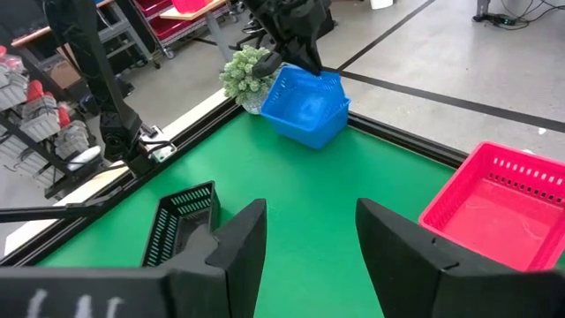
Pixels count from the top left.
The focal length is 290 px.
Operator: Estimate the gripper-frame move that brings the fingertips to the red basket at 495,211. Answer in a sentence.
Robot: In the end effector's own frame, reaching the red basket at 495,211 takes a move of 25.4 cm to the right, 12.8 cm down and 21.6 cm forward.
